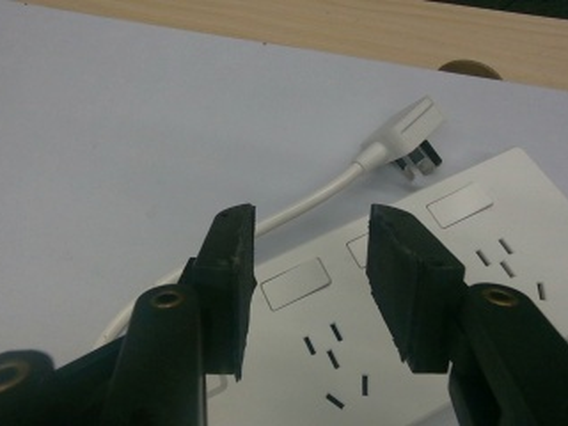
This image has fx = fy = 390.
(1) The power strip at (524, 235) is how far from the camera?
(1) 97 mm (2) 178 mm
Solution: 2
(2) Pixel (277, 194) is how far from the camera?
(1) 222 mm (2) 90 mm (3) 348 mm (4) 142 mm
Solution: 1
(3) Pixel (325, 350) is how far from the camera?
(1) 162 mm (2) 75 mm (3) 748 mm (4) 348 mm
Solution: 1
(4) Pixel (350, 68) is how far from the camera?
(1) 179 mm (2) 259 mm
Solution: 2
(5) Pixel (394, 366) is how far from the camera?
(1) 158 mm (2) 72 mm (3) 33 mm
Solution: 1
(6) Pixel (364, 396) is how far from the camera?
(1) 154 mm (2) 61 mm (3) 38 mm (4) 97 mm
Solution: 1
